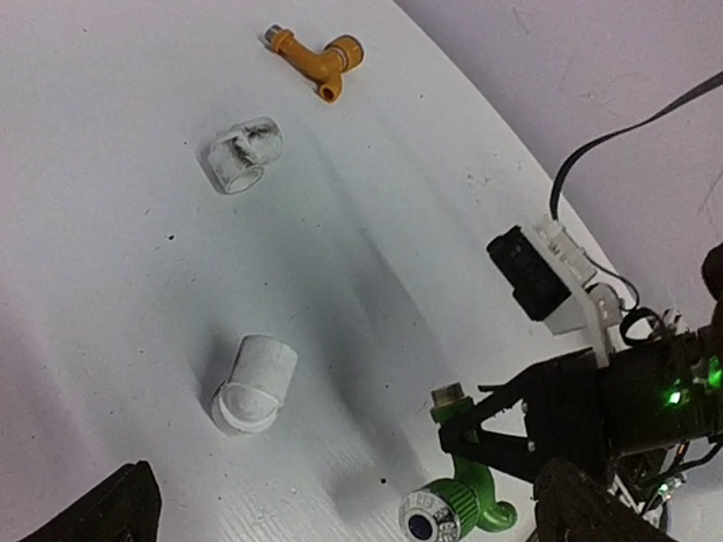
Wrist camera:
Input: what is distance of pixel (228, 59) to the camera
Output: 41.0cm.
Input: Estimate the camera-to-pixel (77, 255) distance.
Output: 26.4cm.
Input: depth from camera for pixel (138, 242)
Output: 28.9cm.
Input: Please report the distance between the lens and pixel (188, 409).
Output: 25.7cm.
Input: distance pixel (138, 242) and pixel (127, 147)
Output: 8.6cm.
